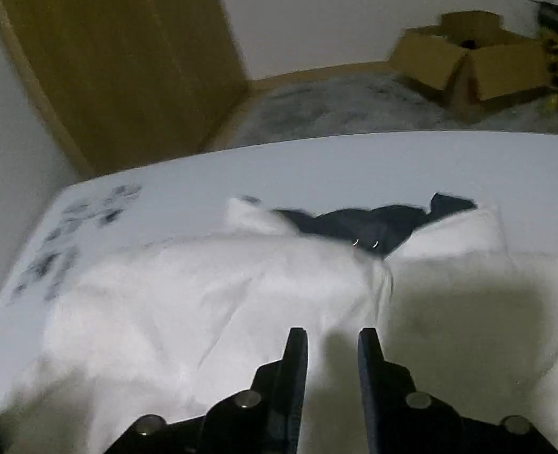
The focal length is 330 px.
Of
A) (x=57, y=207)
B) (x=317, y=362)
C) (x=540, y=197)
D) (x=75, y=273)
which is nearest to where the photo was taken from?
(x=317, y=362)

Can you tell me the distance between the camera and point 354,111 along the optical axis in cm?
108.5

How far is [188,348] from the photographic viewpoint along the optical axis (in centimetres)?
19.2

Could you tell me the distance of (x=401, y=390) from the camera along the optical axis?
73 millimetres

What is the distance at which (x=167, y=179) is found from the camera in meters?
0.44

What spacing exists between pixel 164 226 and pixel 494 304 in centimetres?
33.6

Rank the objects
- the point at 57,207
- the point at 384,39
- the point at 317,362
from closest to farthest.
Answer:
the point at 317,362, the point at 57,207, the point at 384,39

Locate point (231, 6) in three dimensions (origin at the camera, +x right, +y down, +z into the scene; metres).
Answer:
(-0.265, -1.038, 1.269)

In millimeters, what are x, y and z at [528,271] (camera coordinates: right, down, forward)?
(147, 24, 150)

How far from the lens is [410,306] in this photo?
16.1 cm

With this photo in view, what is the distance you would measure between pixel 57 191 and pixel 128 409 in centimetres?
67.5

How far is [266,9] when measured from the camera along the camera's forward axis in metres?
1.25

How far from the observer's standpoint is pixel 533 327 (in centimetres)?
13.1

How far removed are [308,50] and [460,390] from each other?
60.46 inches

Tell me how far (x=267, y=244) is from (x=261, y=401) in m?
0.13

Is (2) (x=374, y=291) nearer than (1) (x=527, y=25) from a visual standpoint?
Yes

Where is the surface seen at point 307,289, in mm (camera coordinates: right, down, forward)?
(15, 35, 179)

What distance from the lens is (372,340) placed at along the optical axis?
0.327 feet

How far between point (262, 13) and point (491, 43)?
98.4 centimetres

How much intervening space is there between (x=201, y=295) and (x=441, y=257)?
0.15 metres

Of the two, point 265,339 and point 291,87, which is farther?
point 291,87

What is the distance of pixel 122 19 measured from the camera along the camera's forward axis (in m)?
0.76

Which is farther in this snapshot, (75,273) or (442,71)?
(442,71)
